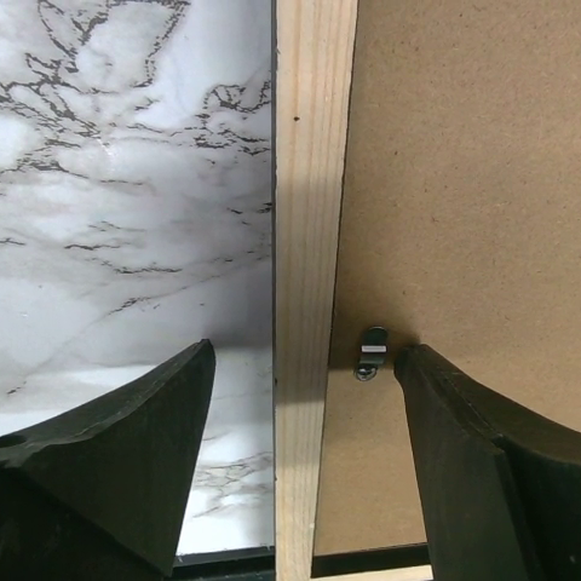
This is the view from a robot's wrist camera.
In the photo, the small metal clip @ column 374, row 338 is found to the right of the gripper.
